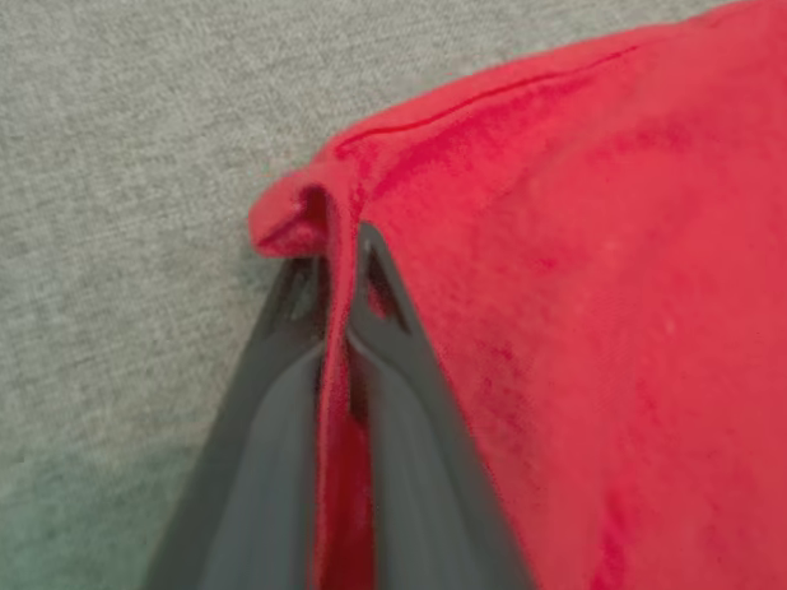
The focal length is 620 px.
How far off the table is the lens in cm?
9 cm.
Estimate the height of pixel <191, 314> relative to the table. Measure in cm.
0 cm.
